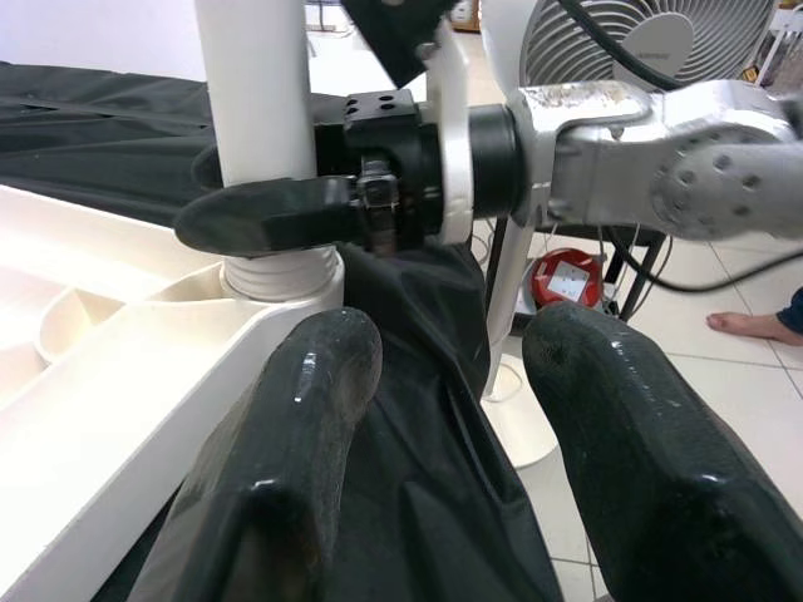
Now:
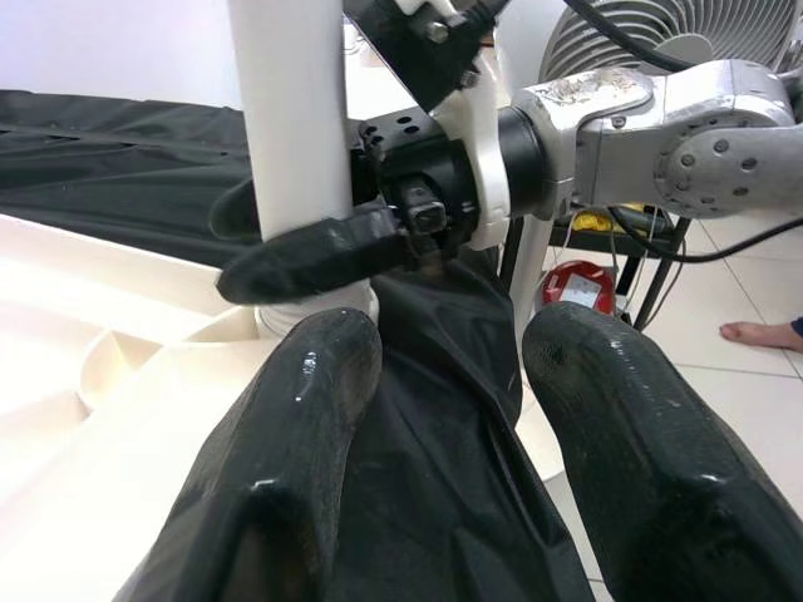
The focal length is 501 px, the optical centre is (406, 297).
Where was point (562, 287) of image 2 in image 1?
[551, 275]
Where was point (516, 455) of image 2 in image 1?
[474, 416]
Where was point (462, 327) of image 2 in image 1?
[428, 294]
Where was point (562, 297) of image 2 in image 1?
[551, 285]
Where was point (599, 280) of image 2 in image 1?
[587, 268]
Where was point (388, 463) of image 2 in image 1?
hidden
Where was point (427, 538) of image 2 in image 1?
[377, 491]
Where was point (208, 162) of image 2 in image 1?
[186, 134]
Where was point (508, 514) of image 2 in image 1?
[462, 472]
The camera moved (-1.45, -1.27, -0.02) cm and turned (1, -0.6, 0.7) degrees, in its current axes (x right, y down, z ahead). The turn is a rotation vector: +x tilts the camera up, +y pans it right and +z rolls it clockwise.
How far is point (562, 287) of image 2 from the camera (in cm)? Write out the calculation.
Match in image 1: (551, 275)
Lens distortion: small
With the camera's turn undone = (551, 275) rotated by (-1, 0.6, -0.7) degrees = (556, 282)
Disparity in x = 556 − 562 = -6 px, too small to triangulate
Depth ≈ 109.7 cm
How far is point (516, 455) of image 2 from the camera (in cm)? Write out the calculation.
Match in image 1: (474, 416)
Lens distortion: small
With the camera's turn undone = (474, 416) rotated by (-1, 0.6, -0.7) degrees = (481, 425)
Disparity in x = 481 − 516 = -35 px
Pixels from centre = 481 − 406 = 75 px
Depth = (focal length × move right − pixels from centre × move ahead) / disparity = (501 × (-1.45) − 75 × (-0.02)) / (-35) = (-726.45 − (-1.5)) / (-35) = -724.95 / (-35) = 20.7 cm
